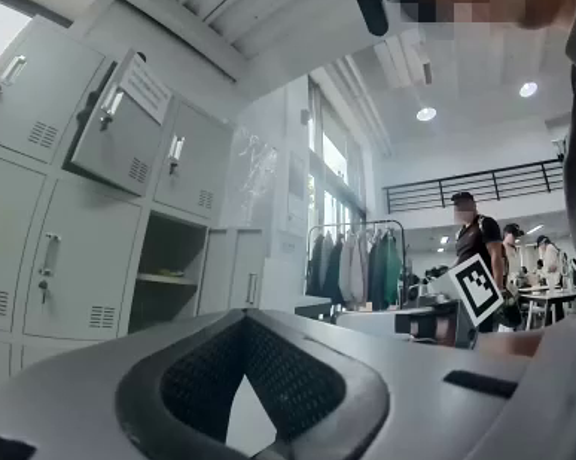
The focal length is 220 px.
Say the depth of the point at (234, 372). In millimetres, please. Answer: 103 mm from the camera.
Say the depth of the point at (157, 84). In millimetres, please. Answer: 579 mm from the camera.
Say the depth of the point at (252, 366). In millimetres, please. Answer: 106 mm from the camera.
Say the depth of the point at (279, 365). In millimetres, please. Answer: 90 mm from the camera.
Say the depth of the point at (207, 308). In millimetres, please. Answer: 759 mm from the camera.
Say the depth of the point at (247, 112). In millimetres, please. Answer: 1700 mm from the camera.
